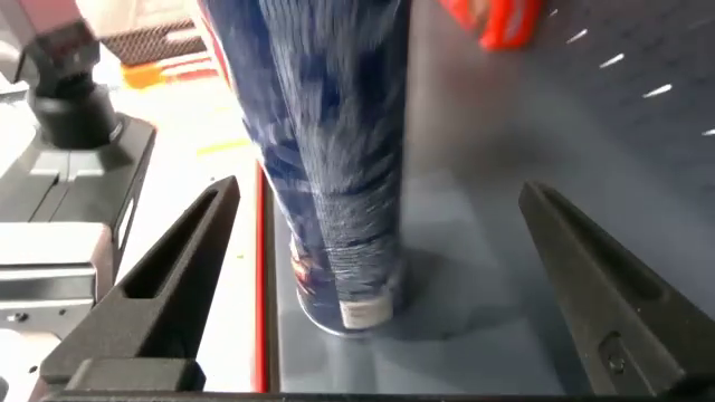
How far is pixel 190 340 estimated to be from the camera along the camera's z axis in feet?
0.282

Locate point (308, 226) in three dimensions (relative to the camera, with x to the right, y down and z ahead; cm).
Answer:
(-1.9, 1.0, 14.1)

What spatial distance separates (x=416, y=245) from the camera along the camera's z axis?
0.845 feet

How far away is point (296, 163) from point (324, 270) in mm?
61

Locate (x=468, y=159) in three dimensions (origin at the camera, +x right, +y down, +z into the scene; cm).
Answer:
(9.6, -3.5, 31.5)

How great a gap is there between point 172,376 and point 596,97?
373 mm

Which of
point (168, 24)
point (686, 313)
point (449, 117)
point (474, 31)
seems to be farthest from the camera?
point (168, 24)

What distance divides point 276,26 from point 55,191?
473 mm

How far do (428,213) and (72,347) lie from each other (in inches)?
9.29

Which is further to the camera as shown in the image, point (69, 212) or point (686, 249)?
point (69, 212)

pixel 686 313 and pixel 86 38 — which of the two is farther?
pixel 86 38

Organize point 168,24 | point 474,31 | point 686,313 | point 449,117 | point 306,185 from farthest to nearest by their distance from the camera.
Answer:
point 168,24, point 474,31, point 449,117, point 306,185, point 686,313

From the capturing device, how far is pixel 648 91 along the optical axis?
27.1 cm

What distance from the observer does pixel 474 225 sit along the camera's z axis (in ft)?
0.878

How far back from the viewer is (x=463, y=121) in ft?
1.153

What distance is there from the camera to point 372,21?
0.286 feet

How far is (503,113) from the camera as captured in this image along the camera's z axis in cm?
35.8

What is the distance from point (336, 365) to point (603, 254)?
0.520 ft

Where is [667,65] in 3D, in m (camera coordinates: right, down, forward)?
(0.218, -0.095, 0.255)

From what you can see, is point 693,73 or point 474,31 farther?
point 474,31

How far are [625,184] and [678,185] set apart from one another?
33mm

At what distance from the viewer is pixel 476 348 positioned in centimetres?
21.0

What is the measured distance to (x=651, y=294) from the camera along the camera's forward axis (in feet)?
0.254
